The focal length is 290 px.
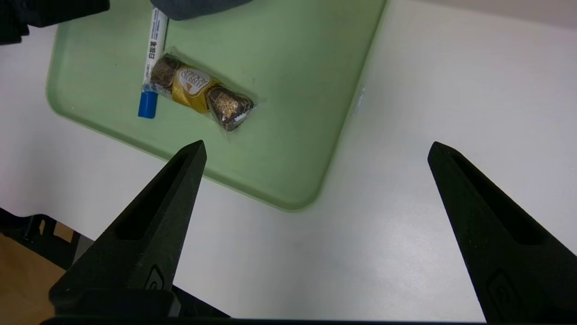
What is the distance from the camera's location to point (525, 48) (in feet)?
0.80

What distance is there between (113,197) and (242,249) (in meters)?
0.18

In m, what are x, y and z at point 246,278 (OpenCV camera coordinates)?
(-0.049, 0.126, 0.322)

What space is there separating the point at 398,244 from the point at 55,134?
0.45m

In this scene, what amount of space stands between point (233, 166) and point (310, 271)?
0.14 metres

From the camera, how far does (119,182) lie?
0.36m

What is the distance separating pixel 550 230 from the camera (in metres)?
0.24

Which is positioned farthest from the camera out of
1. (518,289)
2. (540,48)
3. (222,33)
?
(222,33)

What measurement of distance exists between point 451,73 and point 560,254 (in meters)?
0.23

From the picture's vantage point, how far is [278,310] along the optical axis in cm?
31.3

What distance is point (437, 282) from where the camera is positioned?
269 millimetres

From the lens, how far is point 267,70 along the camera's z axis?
30.4 centimetres

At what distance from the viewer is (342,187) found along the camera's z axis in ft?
0.95

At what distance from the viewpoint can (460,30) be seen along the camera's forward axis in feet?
0.84

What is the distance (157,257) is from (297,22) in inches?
10.92

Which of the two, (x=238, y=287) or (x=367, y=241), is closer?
(x=367, y=241)

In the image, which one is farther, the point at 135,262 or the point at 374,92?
the point at 374,92

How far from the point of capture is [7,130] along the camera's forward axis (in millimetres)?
412

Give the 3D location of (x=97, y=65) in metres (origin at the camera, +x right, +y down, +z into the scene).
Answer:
(-0.243, -0.124, 0.363)

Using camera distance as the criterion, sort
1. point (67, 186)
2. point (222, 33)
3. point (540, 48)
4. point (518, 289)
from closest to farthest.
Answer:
1. point (518, 289)
2. point (540, 48)
3. point (222, 33)
4. point (67, 186)

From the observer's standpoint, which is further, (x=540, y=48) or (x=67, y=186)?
(x=67, y=186)

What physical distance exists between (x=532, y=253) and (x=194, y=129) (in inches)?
12.47

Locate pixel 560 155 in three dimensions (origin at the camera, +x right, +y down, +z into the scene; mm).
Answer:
(223, -7, 240)
